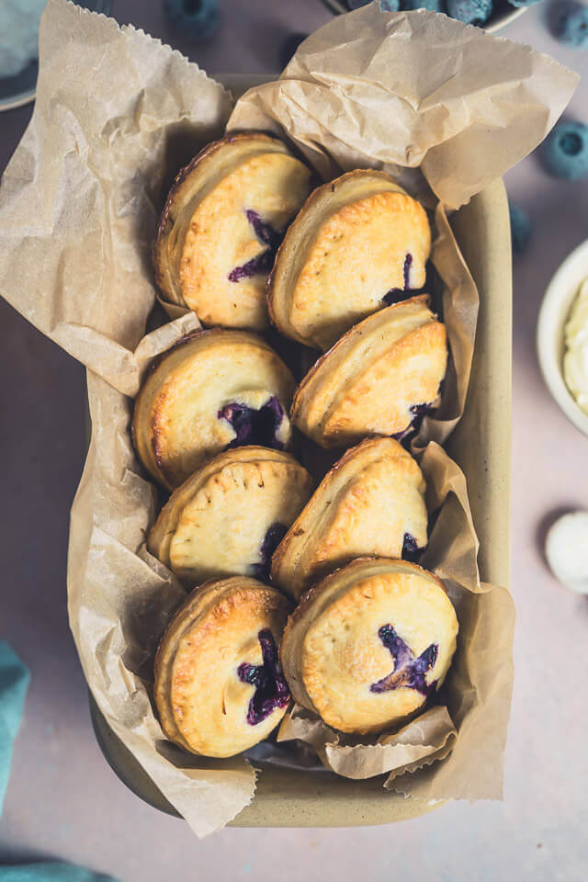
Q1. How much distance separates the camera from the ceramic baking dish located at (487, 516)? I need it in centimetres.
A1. 45.9

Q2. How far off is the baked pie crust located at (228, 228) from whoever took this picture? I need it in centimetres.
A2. 46.8

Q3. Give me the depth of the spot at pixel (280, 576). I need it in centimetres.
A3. 45.7

